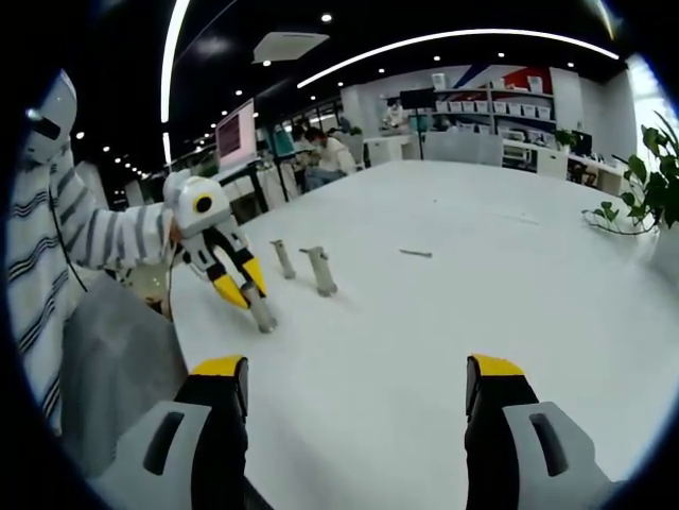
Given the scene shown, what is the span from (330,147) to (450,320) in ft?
7.912

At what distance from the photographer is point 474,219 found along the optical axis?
40.4cm

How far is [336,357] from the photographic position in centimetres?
21.0

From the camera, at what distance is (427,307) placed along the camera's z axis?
0.796ft

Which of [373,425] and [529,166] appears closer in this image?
[373,425]

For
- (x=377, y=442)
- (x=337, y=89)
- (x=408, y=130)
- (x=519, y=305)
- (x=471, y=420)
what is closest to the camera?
(x=471, y=420)

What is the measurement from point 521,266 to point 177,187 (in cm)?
47.3

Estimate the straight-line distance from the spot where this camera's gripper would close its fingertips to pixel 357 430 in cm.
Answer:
7.6

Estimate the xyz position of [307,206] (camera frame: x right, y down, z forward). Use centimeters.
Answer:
(-13.1, -16.1, 65.8)

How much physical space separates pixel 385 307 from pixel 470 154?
1006 millimetres

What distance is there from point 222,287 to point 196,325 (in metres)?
0.136

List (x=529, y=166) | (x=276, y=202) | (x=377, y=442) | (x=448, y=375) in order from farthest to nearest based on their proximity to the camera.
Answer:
(x=529, y=166), (x=276, y=202), (x=448, y=375), (x=377, y=442)

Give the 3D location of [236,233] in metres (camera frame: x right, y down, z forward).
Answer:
(-0.151, -0.035, 0.269)

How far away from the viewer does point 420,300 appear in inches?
10.04

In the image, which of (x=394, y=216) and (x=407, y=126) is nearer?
(x=394, y=216)

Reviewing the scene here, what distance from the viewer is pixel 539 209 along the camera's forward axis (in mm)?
393

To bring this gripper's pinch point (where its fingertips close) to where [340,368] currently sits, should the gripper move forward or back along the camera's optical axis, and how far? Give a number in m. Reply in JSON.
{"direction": "forward", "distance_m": 0.073}

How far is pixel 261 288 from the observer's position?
0.239 metres

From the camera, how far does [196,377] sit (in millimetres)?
77

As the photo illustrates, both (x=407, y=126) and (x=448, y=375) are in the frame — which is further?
(x=407, y=126)

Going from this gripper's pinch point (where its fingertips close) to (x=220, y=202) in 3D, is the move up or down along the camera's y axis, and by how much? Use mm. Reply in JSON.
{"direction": "up", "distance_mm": 135}

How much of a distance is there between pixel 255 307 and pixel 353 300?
120mm

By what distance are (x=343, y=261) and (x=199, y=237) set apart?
0.718 feet

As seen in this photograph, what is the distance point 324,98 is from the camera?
4.841m

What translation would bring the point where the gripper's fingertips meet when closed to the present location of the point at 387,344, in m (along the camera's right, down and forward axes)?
(0.033, 0.023, 0.086)

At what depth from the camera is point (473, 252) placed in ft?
1.020

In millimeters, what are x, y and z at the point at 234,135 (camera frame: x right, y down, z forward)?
(-466, -503, 722)
